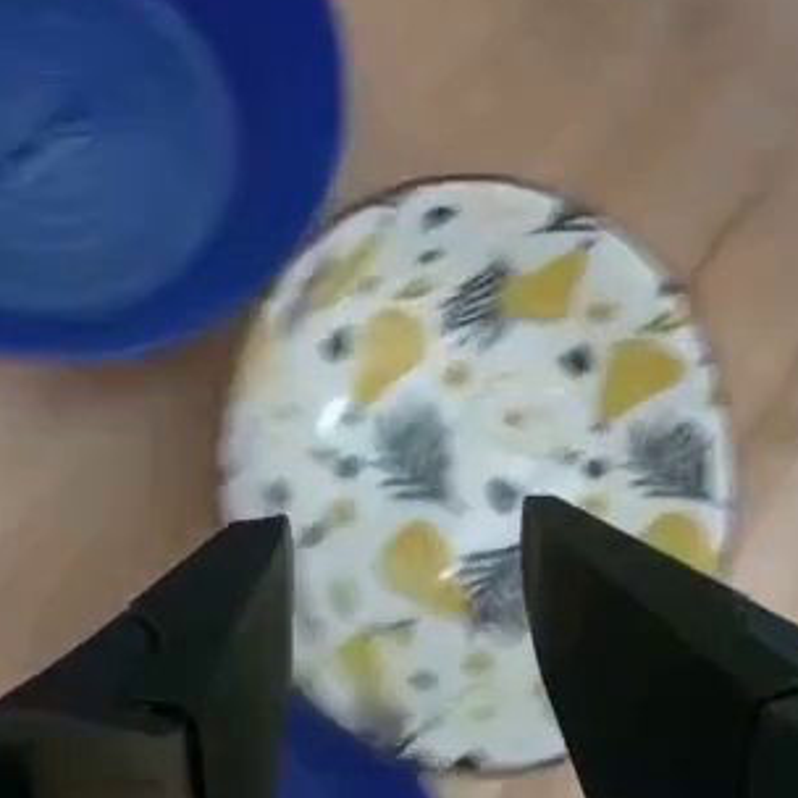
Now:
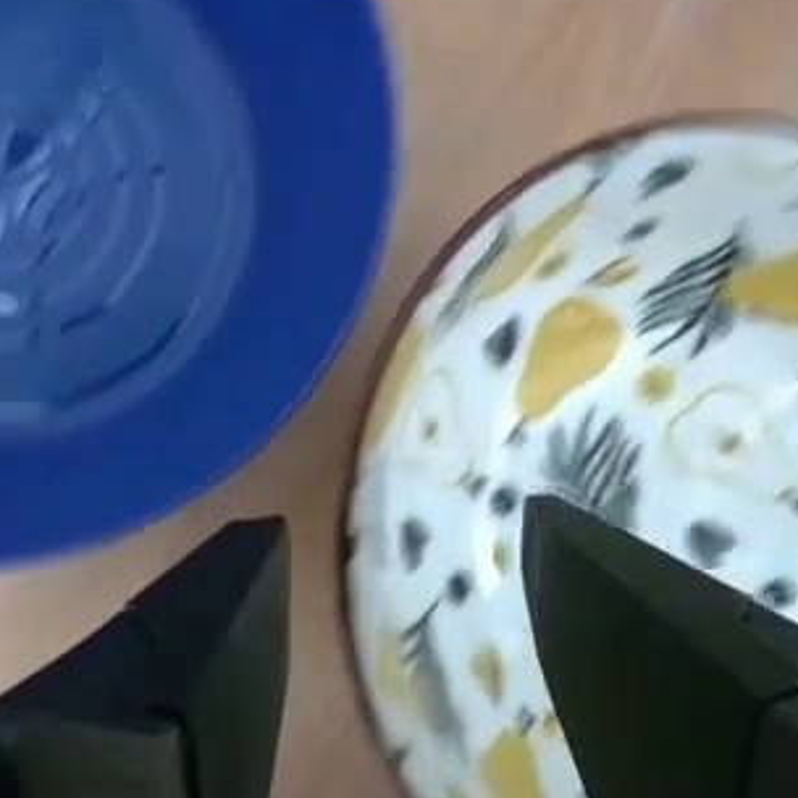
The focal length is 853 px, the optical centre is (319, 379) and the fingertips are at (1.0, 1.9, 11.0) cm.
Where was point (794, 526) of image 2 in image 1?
[564, 475]
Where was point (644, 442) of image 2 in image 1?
[453, 420]
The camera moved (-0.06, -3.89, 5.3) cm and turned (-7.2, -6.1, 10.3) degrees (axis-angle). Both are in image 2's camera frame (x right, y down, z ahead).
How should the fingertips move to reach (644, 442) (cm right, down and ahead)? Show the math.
Match in image 1: (453, 420)
Lens distortion: small
Corrected for the turn = (453, 420) rotated by (7.2, 6.1, -10.3) degrees = (544, 279)
Parallax in y = 279 − 442 = -163 px
Pixels from centre = 279 − 379 = -100 px
Depth = (focal length × move down − pixels from centre × move ahead) ÷ parallax = (853 × (-3.89) − (-100) × 5.3) ÷ (-163) = (-3318.17 − (-530)) ÷ (-163) = -2788.17 ÷ (-163) = 17.1 cm
Right of the camera = (x − centre x) × depth ÷ focal length = (644 − 319) × 17.1 ÷ 853 = 6.5 cm
Down from the camera = (y − centre y) × depth ÷ focal length = (442 − 379) × 17.1 ÷ 853 = 1.3 cm
Offset = (right, down, depth) − fingertips = (6.5, 1.3, 17.1) − (1.0, 1.9, 11.0) = (5.5, -0.6, 6.1) cm
If I closed now, would that point be between the fingertips? no
